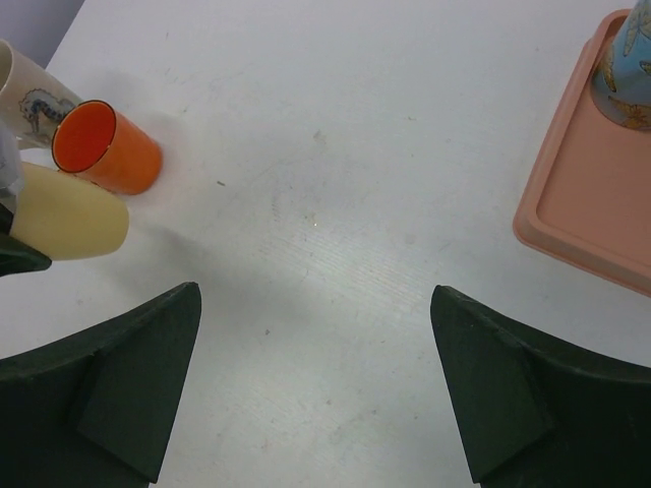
Input: How much distance separates the camera from the light blue mug at (x=631, y=61), in mm? No need to be exact.
Output: 298 millimetres
Input: How far ahead of your fingertips is the salmon-pink tray at (x=570, y=215), counting only the way the gripper faces, in mm? No need to be exact.
Output: 163 millimetres
Input: How much lateral travel brings the tool tip in line with the light blue mug at (x=631, y=61), in mm? No need to be exact.
Output: Right 234 millimetres
Input: What's the lateral misalignment of the salmon-pink tray at (x=570, y=215) relative to the jaws, in mm? No need to be exact.
Output: Right 220 millimetres
